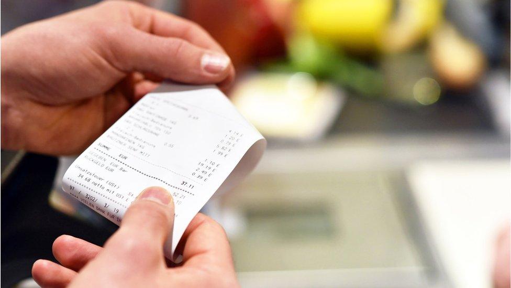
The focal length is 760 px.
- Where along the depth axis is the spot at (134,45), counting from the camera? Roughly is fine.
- around 46cm
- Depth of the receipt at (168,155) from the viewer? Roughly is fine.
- around 40cm
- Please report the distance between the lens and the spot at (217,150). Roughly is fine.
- around 40cm
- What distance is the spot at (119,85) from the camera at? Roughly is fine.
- around 50cm
